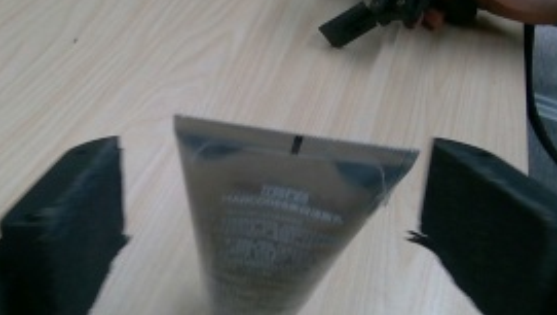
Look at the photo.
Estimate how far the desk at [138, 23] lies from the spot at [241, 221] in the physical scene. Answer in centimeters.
about 28.1cm

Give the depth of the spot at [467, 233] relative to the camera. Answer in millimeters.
about 87mm

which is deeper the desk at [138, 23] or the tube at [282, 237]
the desk

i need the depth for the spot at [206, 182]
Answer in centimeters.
about 12.1cm

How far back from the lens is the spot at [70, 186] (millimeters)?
about 74mm

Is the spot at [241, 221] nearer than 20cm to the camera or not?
yes

